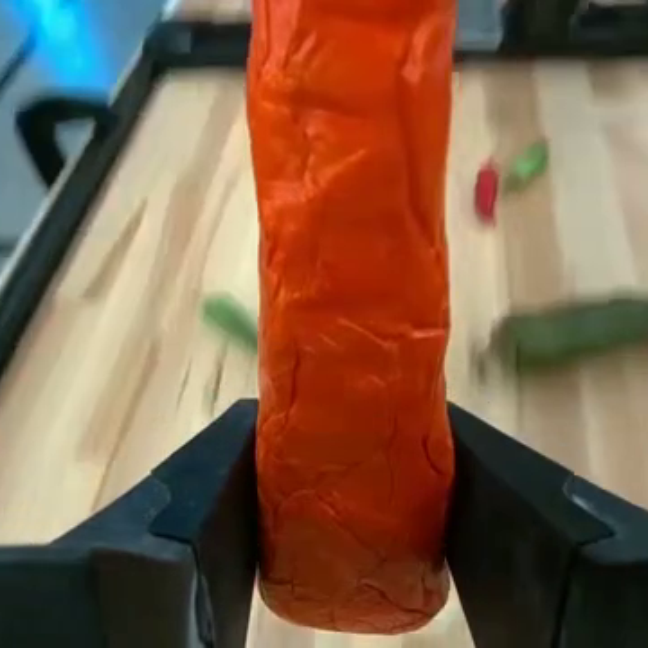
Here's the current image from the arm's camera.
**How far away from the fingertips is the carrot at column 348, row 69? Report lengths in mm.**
64 mm.

